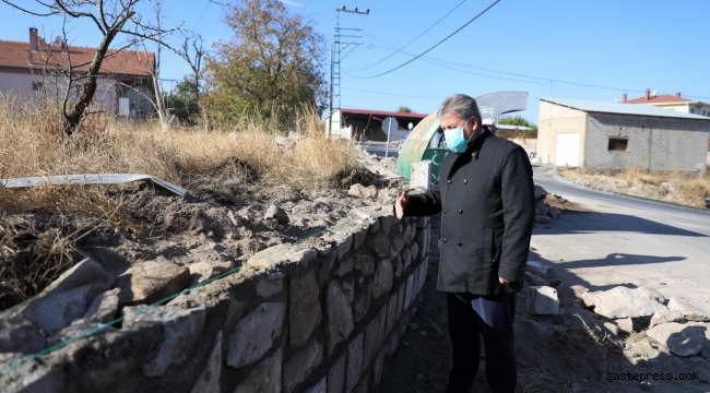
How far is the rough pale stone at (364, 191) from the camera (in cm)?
551.0
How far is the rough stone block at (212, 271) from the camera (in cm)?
213.1
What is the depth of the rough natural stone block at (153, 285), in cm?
191.2
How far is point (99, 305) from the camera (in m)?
1.673
